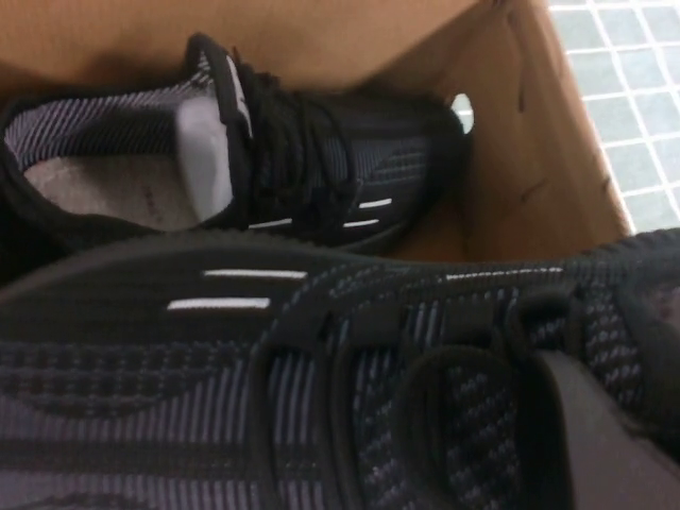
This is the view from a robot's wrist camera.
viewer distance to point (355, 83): 37.6cm
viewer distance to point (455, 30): 35.4cm
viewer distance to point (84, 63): 30.0cm
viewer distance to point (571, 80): 29.8cm
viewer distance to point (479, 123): 36.9cm
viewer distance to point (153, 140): 32.2cm
